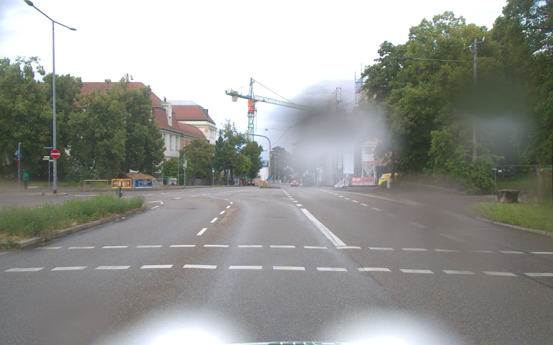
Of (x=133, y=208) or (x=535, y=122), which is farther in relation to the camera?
(x=535, y=122)

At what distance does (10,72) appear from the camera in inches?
1937

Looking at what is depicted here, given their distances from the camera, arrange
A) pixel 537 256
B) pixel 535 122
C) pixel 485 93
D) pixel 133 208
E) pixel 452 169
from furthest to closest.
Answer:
pixel 485 93 > pixel 452 169 > pixel 535 122 > pixel 133 208 > pixel 537 256

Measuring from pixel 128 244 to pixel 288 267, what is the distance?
4196mm

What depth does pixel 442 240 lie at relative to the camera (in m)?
11.4

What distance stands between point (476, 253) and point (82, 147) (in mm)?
55166

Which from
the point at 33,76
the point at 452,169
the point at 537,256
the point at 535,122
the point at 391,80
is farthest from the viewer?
the point at 33,76

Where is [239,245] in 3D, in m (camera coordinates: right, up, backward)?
(-0.87, -1.52, -9.80)

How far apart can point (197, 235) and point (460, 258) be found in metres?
6.02

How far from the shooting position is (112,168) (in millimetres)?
58631

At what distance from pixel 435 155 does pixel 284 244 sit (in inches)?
1194

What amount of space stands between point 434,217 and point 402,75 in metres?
27.2

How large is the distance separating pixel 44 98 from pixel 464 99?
4311cm

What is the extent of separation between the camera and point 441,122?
39.3 metres

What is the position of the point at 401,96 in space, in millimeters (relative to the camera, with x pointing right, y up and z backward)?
(11587, 6706, -44812)

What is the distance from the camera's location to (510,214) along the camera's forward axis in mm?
15821

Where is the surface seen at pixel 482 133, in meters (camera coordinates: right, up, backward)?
(15.53, 2.66, -35.81)

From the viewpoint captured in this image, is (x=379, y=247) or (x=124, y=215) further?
(x=124, y=215)

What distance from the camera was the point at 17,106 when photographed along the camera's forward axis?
155 ft

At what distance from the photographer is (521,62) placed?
67.4 ft

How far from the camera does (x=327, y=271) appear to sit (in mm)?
7335

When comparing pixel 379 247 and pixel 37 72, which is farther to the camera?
pixel 37 72

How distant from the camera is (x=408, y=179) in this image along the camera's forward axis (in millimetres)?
45999
